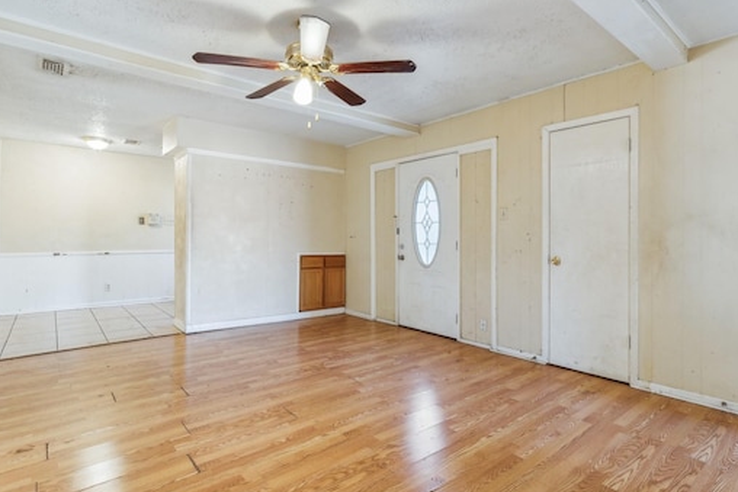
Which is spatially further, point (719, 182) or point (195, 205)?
point (195, 205)

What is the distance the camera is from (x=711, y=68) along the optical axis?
273cm

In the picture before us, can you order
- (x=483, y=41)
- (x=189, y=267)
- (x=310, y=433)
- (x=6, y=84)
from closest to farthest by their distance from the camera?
(x=310, y=433), (x=483, y=41), (x=6, y=84), (x=189, y=267)

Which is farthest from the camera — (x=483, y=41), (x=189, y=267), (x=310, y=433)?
(x=189, y=267)

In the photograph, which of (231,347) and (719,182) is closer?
(719,182)

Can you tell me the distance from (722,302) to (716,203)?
67 cm

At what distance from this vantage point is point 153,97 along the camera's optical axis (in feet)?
13.0

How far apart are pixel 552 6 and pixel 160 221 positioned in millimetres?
6656

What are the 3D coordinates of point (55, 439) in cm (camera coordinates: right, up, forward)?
(-175, -108, 226)

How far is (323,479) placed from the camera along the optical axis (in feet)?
6.23

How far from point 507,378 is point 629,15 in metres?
2.61

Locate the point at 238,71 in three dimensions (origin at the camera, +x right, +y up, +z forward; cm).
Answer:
(-107, 144, 332)

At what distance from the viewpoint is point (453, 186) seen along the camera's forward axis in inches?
176

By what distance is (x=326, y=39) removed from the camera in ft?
8.26

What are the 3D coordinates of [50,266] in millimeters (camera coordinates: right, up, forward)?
(-4777, -305, 6052)

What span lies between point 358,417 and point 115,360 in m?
2.50

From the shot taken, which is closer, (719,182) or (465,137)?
(719,182)

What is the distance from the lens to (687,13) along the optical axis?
94.9 inches

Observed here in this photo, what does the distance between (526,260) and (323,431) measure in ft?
8.06

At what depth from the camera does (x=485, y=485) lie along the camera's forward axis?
73.0 inches

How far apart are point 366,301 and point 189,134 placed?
10.2 ft

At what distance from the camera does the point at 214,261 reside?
495cm

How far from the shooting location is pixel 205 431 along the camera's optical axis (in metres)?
2.36
